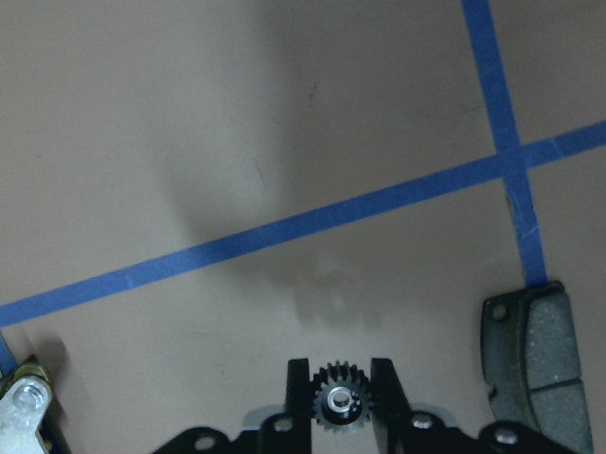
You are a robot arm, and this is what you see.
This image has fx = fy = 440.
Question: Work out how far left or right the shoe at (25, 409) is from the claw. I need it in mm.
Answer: left by 130

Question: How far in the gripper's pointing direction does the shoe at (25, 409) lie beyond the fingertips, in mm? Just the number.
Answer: 19

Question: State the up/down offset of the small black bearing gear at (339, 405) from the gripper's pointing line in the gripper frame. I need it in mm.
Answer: down by 4

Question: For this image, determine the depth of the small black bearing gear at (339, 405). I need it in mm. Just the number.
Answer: 154

